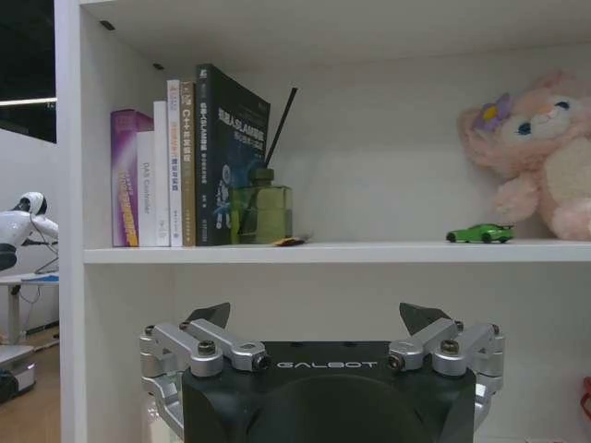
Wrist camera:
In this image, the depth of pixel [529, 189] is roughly 51.8 cm.
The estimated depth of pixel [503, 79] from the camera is 59.4 cm.
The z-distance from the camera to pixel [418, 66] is 61.7 cm.
